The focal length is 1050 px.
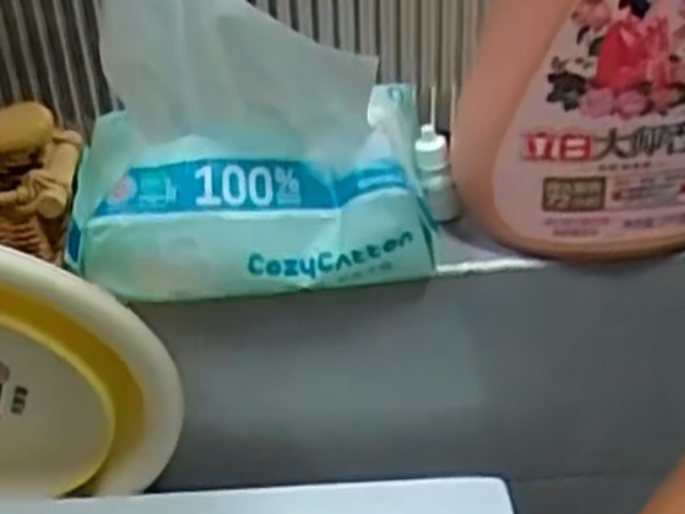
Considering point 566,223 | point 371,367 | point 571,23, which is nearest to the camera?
point 571,23

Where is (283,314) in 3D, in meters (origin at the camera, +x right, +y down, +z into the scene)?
(-0.034, 0.033, 0.600)

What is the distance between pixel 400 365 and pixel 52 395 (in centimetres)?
20.9

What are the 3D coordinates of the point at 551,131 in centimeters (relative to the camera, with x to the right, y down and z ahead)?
(10.4, -6.3, 54.4)

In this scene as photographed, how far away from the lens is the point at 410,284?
1.937 feet

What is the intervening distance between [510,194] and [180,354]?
0.21m

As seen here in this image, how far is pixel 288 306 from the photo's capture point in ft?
1.96

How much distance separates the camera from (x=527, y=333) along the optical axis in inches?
24.74

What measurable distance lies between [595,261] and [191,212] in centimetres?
22.5

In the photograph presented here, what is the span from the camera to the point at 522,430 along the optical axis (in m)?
0.68

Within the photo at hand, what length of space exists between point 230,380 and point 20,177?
17.5 cm

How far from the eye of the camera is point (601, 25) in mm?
517

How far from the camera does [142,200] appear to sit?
21.83 inches

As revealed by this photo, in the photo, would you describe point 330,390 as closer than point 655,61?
No

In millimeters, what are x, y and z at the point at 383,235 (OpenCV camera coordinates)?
(21, -11, 558)

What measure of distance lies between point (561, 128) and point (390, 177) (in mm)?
89

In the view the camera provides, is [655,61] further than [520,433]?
No

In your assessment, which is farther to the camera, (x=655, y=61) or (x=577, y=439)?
(x=577, y=439)

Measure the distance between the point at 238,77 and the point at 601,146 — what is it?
18.8 centimetres

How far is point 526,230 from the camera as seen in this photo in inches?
23.13

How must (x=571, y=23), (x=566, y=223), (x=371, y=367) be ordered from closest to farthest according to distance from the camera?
1. (x=571, y=23)
2. (x=566, y=223)
3. (x=371, y=367)

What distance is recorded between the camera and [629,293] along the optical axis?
0.61 m

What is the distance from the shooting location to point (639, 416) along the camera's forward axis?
26.45 inches
